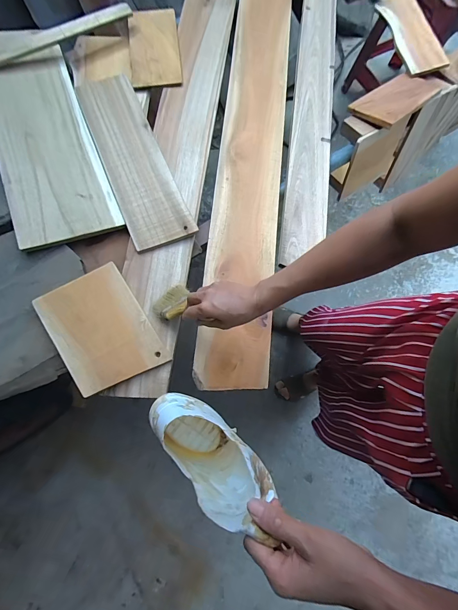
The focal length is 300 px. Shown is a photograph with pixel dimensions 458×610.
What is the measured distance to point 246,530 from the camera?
11.32 inches

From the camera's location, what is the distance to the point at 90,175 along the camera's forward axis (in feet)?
2.365

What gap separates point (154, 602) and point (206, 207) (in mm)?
1503

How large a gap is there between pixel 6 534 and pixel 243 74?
68.65 inches

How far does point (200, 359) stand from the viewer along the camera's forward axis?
655 millimetres

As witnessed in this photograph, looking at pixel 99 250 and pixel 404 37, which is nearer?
pixel 99 250

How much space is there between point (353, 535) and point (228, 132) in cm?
138.6

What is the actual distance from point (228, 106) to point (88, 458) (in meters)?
1.212

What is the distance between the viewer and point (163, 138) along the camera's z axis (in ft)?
2.513

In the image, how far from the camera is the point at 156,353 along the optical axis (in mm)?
614

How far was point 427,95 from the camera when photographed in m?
0.799

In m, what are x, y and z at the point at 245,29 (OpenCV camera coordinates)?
(0.050, -0.813, 0.888)

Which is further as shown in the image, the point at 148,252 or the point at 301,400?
the point at 301,400

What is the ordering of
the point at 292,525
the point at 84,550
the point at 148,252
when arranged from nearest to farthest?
the point at 292,525 < the point at 148,252 < the point at 84,550

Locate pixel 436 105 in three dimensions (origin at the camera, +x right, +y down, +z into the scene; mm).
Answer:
(587, -564, 851)

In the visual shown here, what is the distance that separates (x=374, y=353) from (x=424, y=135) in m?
0.822

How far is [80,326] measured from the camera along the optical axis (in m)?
0.603

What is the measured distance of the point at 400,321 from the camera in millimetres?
480

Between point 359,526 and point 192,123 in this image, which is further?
point 359,526

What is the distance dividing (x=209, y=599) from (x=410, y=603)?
1132 mm

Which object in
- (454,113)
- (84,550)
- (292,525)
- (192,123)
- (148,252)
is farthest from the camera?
(84,550)

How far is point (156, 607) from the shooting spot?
3.412 feet

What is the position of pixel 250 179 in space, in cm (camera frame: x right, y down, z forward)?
(5.5, -32.4, 77.5)
